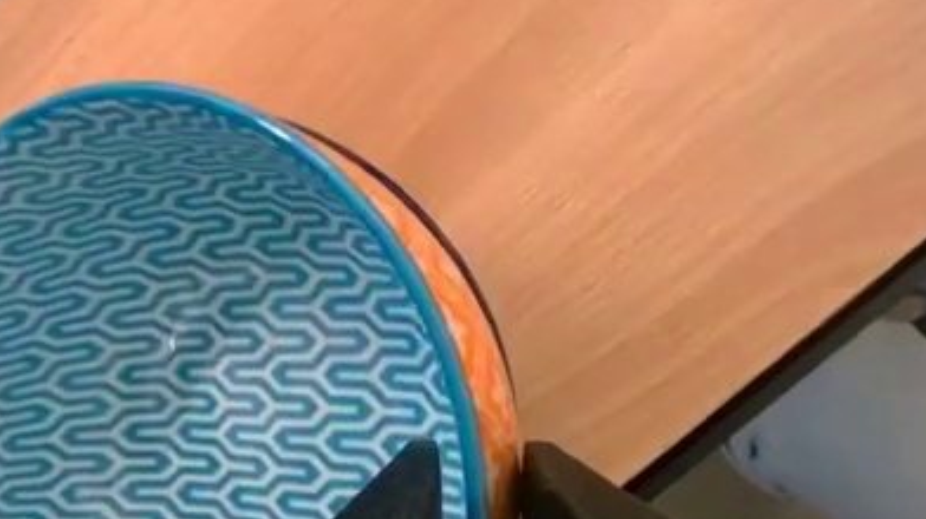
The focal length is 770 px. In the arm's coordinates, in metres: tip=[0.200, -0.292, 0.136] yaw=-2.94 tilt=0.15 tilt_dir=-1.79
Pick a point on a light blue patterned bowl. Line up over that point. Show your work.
Light blue patterned bowl: pixel (145, 357)
Going straight down, the gripper lands at: (481, 473)
Gap right in the picture ≈ -0.059 m
Gap up in the picture ≈ 0.008 m
Picture right, in the arm's axes = (cos(yaw), sin(yaw)) = (cos(-2.94), sin(-2.94)) = (-0.980, -0.200)
Picture up, in the arm's axes = (-sin(yaw), cos(yaw)) = (0.200, -0.980)
Move = gap right × picture right + gap up × picture up = -0.059 × (-0.980, -0.200) + 0.008 × (0.200, -0.980) = (0.059, 0.004) m
New position = tip + move = (0.200, -0.292) + (0.059, 0.004) = (0.259, -0.288) m
Length of the move = √(0.059² + 0.004²) = 0.059 m
Lined up already (within 0.02 m)? 0.059 ≥ 0.02, so no
